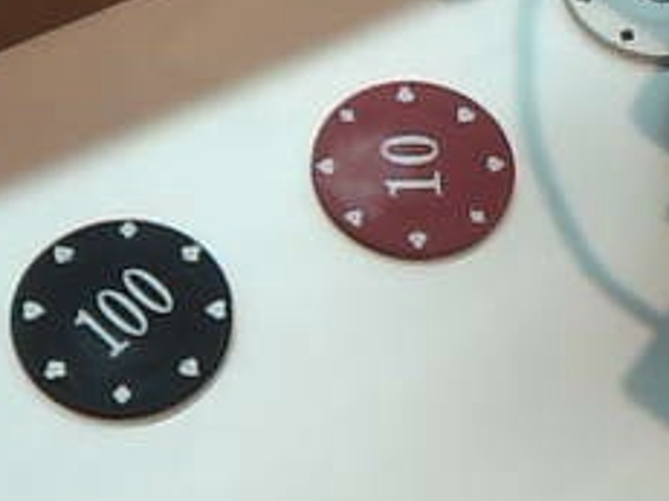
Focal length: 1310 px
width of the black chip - 3.8 cm
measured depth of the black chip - 23.0 cm
